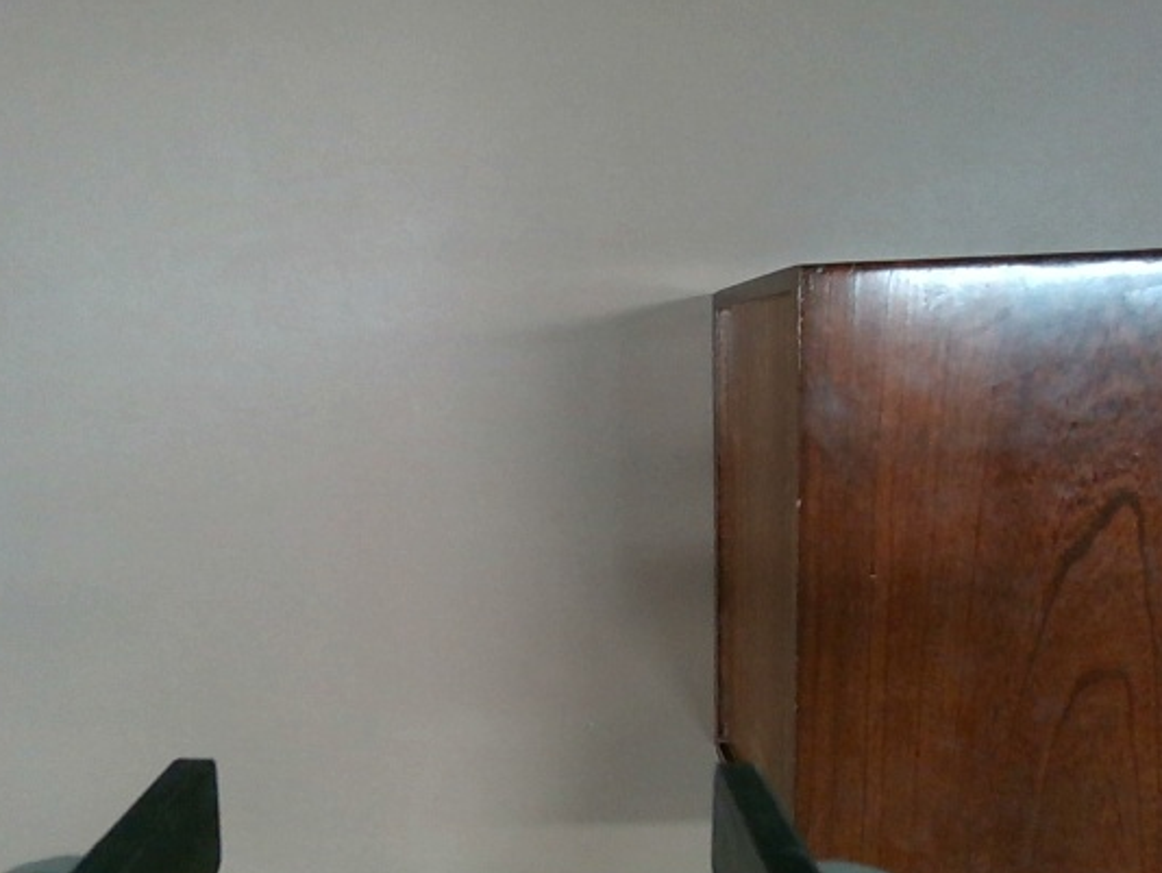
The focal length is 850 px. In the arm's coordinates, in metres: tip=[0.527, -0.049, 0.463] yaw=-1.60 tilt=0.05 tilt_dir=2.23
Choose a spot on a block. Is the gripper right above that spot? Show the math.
Block: at (962, 445)
Spot straight below the gripper: (531, 495)
Offset right in the picture ≈ 0.213 m
Offset up in the picture ≈ 0.049 m
Picture right, in the arm's axes = (cos(yaw), sin(yaw)) = (cos(-1.60), sin(-1.60)) = (-0.029, -1.000)
Picture up, in the arm's axes = (-sin(yaw), cos(yaw)) = (1.000, -0.029)
Move = offset right · picture right + offset up · picture up = 0.213 · (-0.029, -1.000) + 0.049 · (1.000, -0.029) = (0.043, -0.214) m
New position = tip + move = (0.527, -0.049) + (0.043, -0.214) = (0.570, -0.263) m
Distance to move = √(0.043² + (-0.214)²) = 0.218 m
Lined up (within 0.02 m)? 0.218 ≥ 0.02, so no
